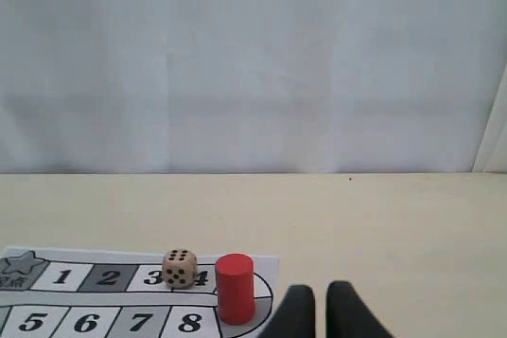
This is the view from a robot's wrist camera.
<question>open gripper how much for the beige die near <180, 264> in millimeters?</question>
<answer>32</answer>
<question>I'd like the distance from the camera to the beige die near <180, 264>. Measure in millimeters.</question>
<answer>455</answer>
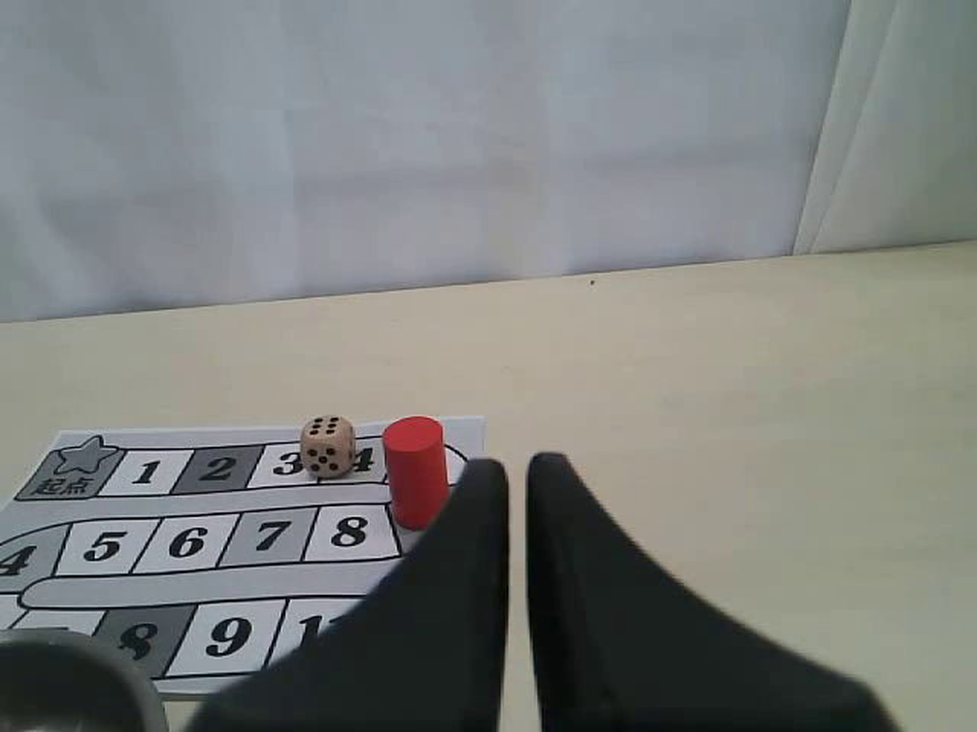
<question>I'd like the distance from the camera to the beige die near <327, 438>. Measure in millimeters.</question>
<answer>461</answer>
